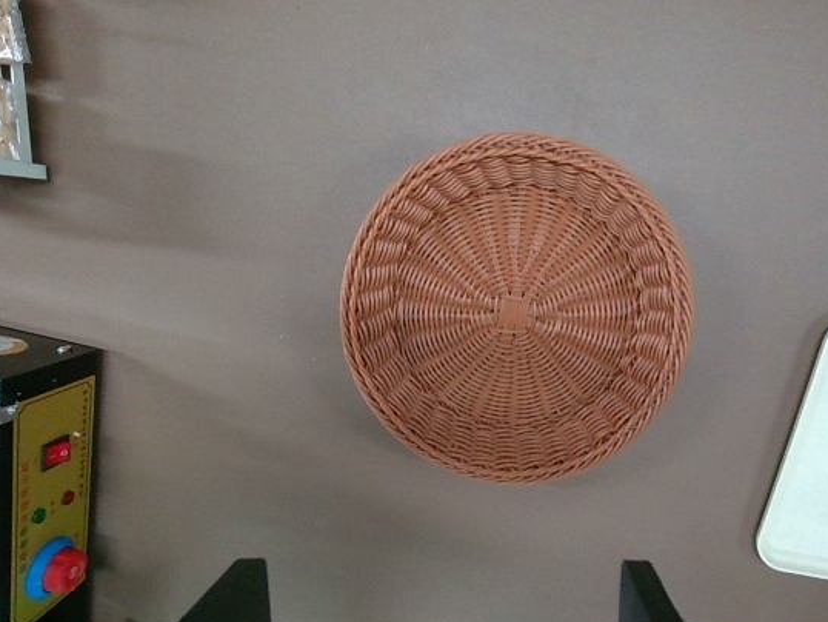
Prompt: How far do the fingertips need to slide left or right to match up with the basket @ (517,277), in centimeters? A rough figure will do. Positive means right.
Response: 4

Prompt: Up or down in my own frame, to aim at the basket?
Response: up

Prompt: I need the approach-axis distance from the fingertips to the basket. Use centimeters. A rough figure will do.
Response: 38

